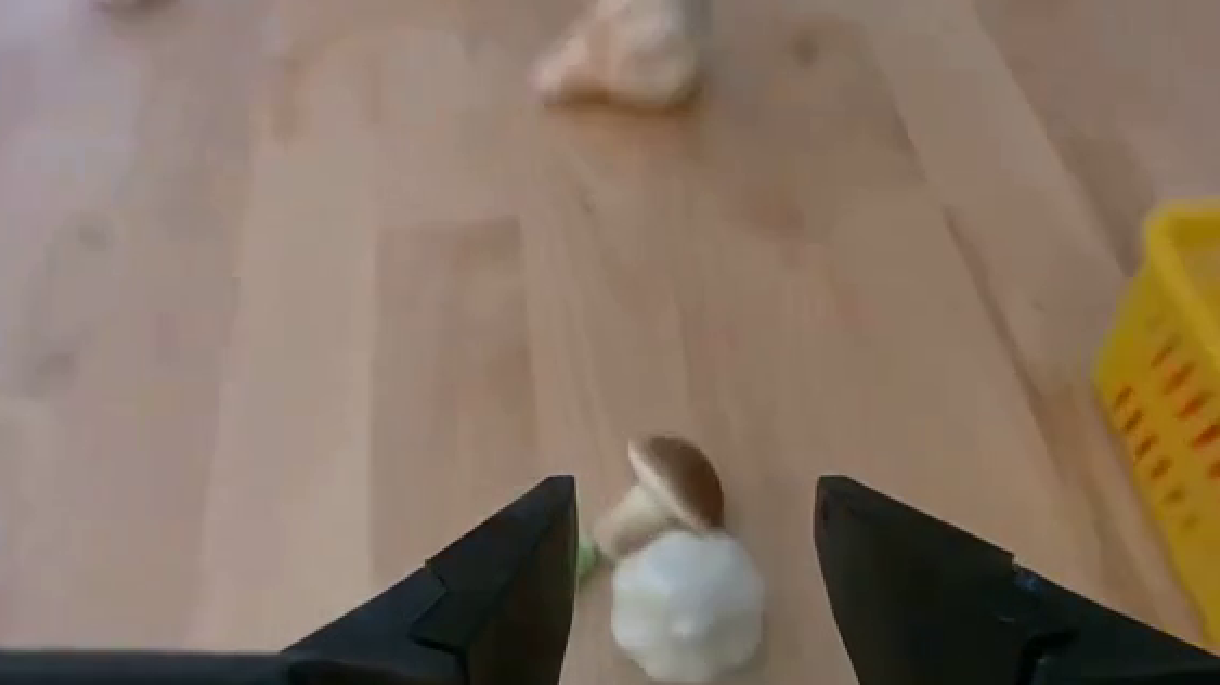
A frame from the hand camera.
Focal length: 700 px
Is the white bulb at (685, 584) narrow enough to fit between gripper fingers opened all the way to 50 mm? Answer in JSON.
Answer: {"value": true}
Work out the camera-relative left/right, up/down and forward/back move that takes the small mushroom at (677, 499) to the spot where the white bulb at (685, 584) is. Answer in mm. Count right and down and forward as positive. Answer in JSON.
Answer: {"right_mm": 1, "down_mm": 17, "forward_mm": -13}
